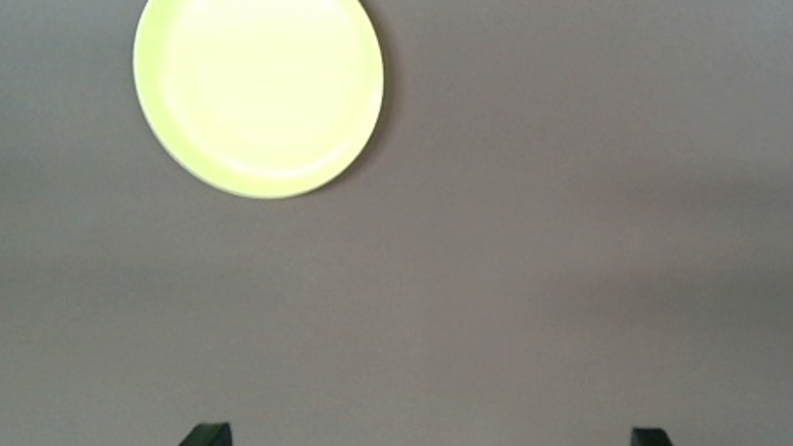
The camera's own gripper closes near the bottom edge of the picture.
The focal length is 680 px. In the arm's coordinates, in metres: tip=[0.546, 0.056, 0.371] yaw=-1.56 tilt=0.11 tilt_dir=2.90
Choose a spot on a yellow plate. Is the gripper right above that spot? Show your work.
Yellow plate: pixel (257, 47)
Going straight down, the gripper lands at: (477, 172)
Error right in the picture ≈ -0.163 m
Error up in the picture ≈ 0.097 m
Picture right, in the arm's axes = (cos(yaw), sin(yaw)) = (cos(-1.56), sin(-1.56)) = (0.011, -1.000)
Picture up, in the arm's axes = (-sin(yaw), cos(yaw)) = (1.000, 0.011)
Move = error right × picture right + error up × picture up = -0.163 × (0.011, -1.000) + 0.097 × (1.000, 0.011) = (0.095, 0.164) m
Goal = tip + move = (0.546, 0.056) + (0.095, 0.164) = (0.641, 0.220) m
Length of the move = √(0.095² + 0.164²) = 0.190 m
Lined up (within 0.02 m)? 0.190 ≥ 0.02, so no
